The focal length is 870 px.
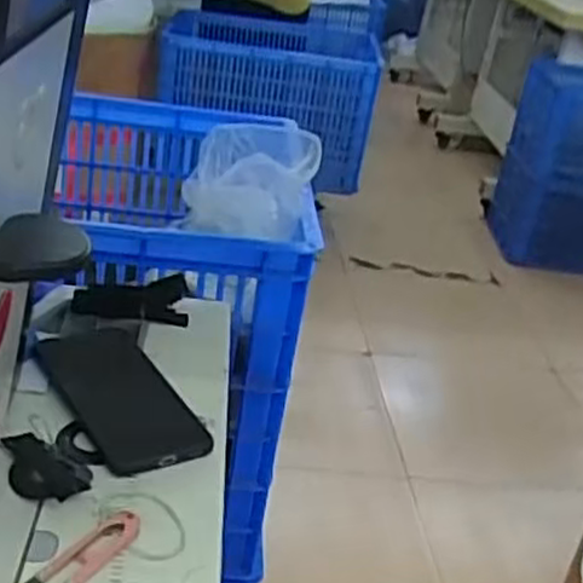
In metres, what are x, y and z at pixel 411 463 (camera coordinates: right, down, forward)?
(0.268, 0.386, 1.962)

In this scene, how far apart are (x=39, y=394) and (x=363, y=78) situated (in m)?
2.040

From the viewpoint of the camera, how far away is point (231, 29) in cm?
268.1

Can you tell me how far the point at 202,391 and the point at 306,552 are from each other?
1.084 meters

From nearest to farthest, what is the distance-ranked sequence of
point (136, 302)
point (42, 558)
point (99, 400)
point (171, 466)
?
1. point (42, 558)
2. point (171, 466)
3. point (99, 400)
4. point (136, 302)

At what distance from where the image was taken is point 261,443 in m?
0.881

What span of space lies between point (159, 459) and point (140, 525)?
0.196 ft

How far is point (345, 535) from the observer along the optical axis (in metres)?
1.713

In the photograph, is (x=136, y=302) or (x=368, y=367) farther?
(x=368, y=367)

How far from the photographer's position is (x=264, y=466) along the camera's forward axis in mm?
893

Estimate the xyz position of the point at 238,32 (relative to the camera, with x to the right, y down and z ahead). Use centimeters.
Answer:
(-16.4, -80.2, 270.7)

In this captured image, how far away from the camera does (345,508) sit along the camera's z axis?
1756mm

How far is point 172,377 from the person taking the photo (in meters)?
0.663

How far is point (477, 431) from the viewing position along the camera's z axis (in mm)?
2173

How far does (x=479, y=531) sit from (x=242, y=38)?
1.683 m

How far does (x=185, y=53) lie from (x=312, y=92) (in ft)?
1.296

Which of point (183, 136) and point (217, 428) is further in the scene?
point (183, 136)

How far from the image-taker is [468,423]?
218.8cm

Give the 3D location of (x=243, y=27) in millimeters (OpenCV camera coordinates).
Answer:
(-148, -810, 2688)

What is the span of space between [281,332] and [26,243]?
0.444m

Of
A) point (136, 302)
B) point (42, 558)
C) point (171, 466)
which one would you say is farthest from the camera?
point (136, 302)

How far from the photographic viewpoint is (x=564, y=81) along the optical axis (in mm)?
2686
